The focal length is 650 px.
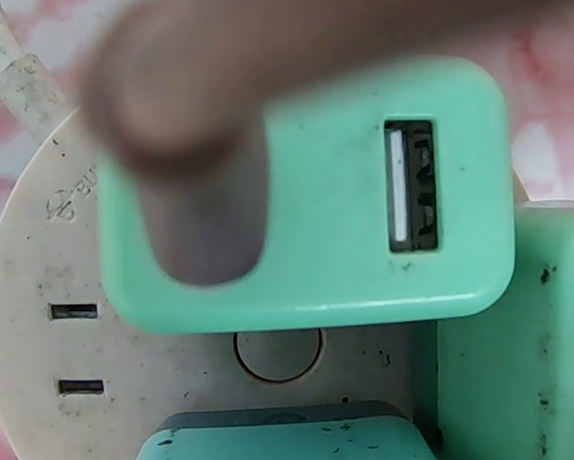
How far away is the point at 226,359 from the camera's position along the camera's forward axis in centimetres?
9.3

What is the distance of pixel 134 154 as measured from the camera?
0.056 meters

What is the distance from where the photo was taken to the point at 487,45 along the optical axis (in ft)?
0.437

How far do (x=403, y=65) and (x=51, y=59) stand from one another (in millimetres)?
104

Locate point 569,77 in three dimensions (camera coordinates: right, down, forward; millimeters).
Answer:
(63, -33, 133)

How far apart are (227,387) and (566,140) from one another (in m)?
0.092

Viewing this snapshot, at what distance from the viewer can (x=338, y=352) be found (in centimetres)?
9.4

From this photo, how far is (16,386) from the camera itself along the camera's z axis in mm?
92

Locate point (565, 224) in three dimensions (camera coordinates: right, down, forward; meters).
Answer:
(0.030, 0.000, 0.065)

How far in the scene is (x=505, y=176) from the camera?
60mm

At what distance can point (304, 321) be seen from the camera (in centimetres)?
6.0

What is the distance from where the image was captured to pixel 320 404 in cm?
9.4

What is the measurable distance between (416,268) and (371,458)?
2.6 centimetres

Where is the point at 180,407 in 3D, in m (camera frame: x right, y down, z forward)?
(-0.016, 0.026, 0.093)

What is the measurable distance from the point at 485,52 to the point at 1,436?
0.147 meters

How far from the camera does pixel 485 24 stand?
0.133 metres
